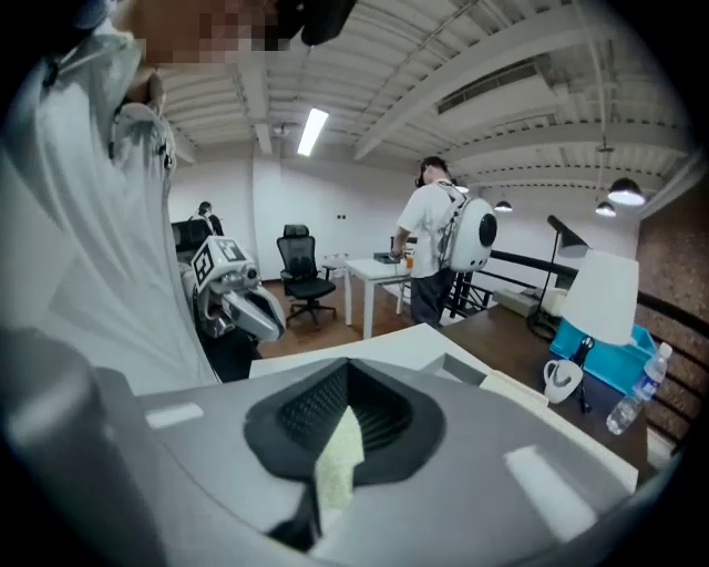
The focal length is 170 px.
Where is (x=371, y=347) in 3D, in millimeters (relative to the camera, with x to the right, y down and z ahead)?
(51, 207, 489)

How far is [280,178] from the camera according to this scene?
3.623m

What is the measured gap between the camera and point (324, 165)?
3.908 m

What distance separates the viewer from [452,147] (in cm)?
321.2

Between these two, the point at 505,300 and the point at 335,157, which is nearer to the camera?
the point at 505,300

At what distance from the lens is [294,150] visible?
3489 mm

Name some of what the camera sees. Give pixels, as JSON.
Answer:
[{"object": "speckled pack", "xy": [338, 454]}, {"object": "bottle", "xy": [637, 404]}, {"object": "mug", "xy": [563, 379]}]

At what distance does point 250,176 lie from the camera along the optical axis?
130.87 inches

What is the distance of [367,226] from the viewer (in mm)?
4864

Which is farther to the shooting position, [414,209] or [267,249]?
[267,249]

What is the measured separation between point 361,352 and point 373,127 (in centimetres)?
404.0

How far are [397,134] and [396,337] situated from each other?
4.336m

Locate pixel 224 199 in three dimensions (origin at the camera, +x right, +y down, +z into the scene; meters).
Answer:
(-3.195, -1.955, 3.248)

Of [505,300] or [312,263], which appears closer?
[505,300]

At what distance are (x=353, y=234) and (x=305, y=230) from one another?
2615mm

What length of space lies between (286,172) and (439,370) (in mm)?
4810

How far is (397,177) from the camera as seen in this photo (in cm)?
469.4

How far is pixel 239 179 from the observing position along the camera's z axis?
3.245 meters
